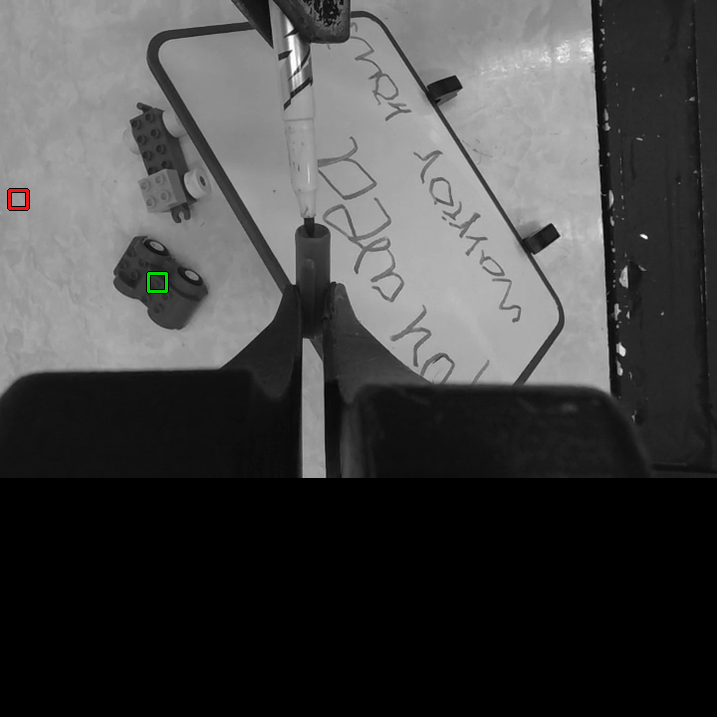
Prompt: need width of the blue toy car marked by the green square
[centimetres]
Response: ~5.0 centimeters

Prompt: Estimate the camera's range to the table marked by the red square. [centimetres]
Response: ~48.9 centimeters

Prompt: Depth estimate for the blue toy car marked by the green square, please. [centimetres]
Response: ~41.0 centimeters

